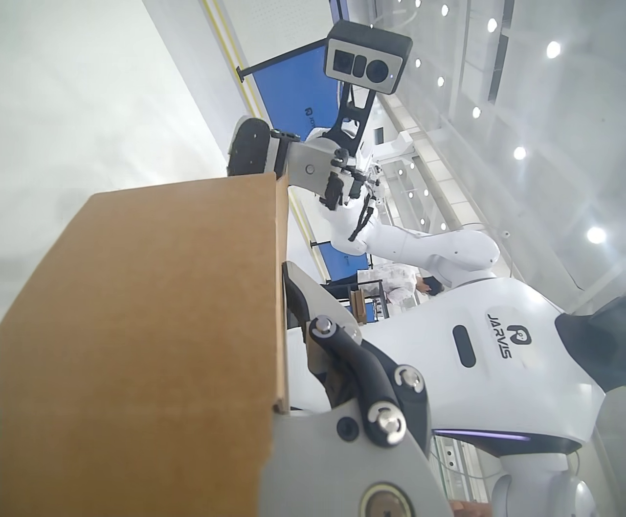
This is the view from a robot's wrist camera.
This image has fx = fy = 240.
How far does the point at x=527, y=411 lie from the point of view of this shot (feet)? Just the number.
1.0
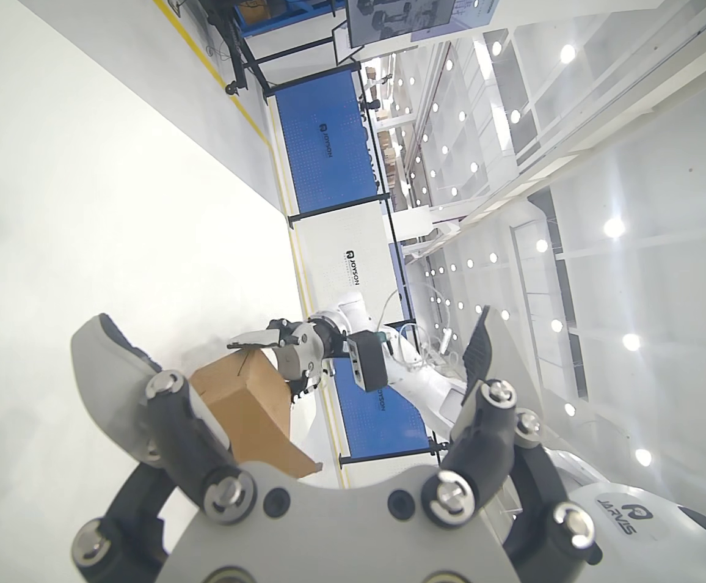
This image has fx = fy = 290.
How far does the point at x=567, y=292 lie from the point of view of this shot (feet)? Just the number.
15.6
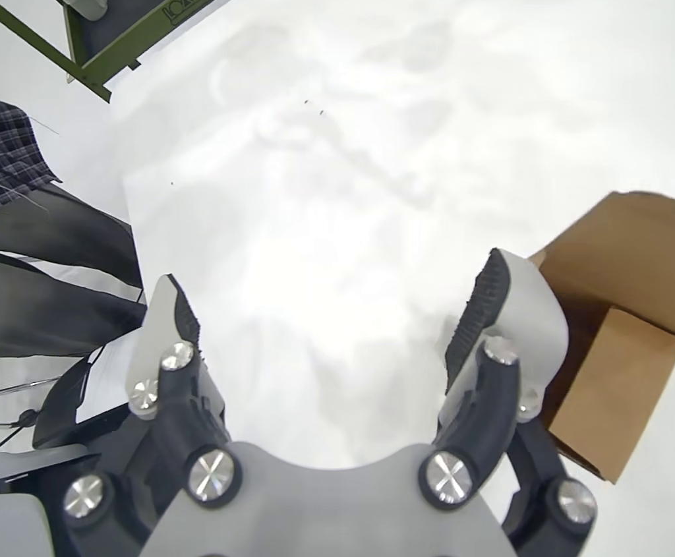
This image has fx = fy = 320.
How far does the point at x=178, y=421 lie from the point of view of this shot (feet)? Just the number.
0.2
